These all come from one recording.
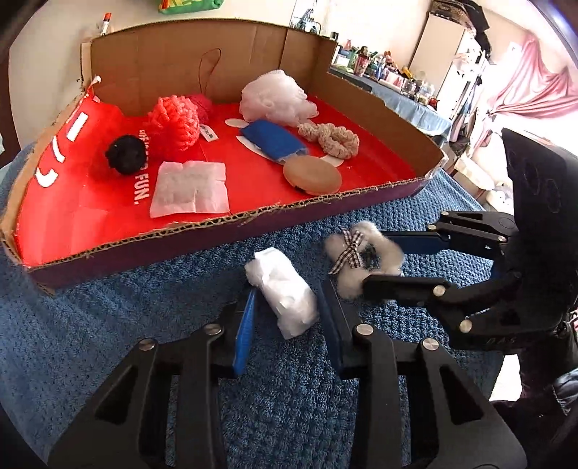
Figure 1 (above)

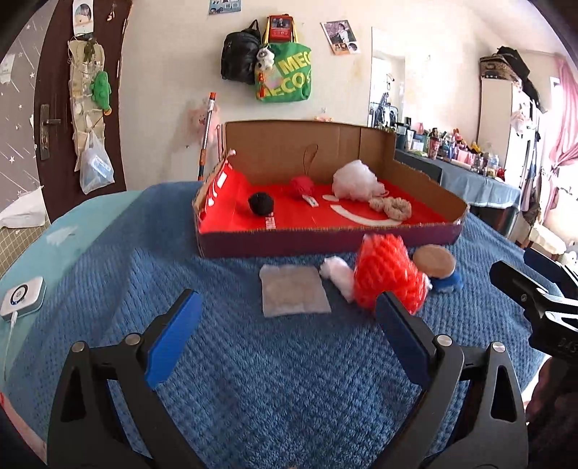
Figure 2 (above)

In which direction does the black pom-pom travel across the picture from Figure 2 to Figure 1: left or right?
left
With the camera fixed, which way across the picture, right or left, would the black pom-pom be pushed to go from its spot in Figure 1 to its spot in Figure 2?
right
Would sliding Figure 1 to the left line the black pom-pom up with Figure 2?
no
